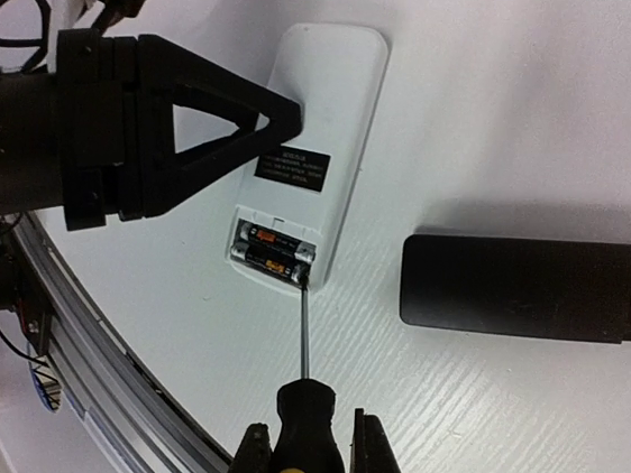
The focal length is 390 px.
What's the camera-distance offset of the spot at pixel (192, 451) beyond the black label located at (293, 166)? No need to be exact. Write numbers in words. Two inches
Is the spot at pixel (536, 420) further away from the camera than the white remote located at (322, 98)? Write 1 for yes and 0 for no. 0
Which is at a greater distance from the camera, the spot at pixel (524, 350) or the batteries located at (275, 249)? The batteries located at (275, 249)
Estimate depth: the spot at pixel (162, 324). No need to be exact. Write numbers in words. Ten inches
Please determine how far apart the batteries located at (275, 249) and the white remote located at (322, 98) are. No need to be exact. Write numbers in words. Three inches
Estimate the real-world distance between the spot at pixel (387, 300) and the black label located at (293, 166). No need to be exact. Write numbers in words. Three inches
Answer this for the image: the spot at pixel (619, 172) closer to the camera than the spot at pixel (387, 300)? Write 1 for yes and 0 for no. 1
Say the depth of the spot at pixel (600, 444). No need to be exact. Write numbers in words. Five inches
